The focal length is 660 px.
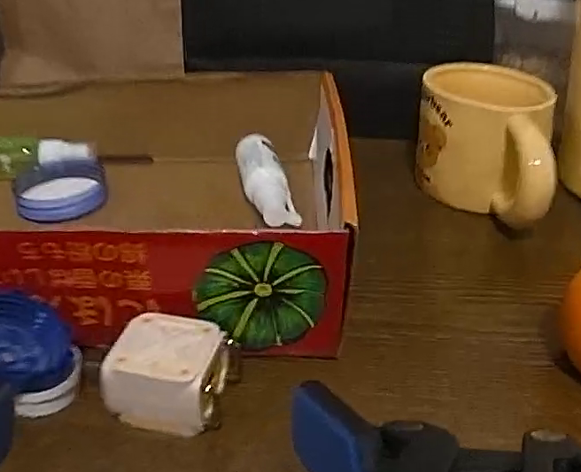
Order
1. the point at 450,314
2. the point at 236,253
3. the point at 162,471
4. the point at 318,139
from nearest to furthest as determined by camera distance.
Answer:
the point at 162,471, the point at 236,253, the point at 450,314, the point at 318,139

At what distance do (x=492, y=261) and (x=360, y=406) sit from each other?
0.15 metres

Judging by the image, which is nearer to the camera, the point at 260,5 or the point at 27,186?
the point at 27,186

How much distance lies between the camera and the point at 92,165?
0.46 m

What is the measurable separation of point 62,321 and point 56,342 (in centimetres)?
1.3

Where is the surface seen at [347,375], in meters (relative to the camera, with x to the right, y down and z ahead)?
(0.028, 0.064, 0.301)

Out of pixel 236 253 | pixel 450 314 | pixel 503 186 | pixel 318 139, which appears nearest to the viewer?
pixel 236 253

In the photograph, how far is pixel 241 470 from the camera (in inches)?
9.89

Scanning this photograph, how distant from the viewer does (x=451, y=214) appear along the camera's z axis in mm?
434

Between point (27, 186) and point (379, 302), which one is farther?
point (27, 186)

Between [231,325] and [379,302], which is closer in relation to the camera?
[231,325]

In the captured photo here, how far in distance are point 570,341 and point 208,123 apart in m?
0.31

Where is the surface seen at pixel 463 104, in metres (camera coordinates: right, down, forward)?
(0.112, -0.082, 0.403)

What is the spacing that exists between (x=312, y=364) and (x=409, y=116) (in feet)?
0.95

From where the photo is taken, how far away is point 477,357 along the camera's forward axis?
31.1 cm

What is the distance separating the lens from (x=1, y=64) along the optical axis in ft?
2.01

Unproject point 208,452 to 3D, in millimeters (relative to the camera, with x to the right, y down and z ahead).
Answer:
(-31, 89, 258)

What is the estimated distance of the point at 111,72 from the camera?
22.56 inches

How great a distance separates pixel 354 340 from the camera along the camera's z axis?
0.32 m

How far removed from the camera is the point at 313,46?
1.703 ft

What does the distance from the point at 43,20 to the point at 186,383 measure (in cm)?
46.1

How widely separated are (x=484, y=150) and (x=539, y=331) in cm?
13.3

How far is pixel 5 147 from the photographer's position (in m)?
0.47
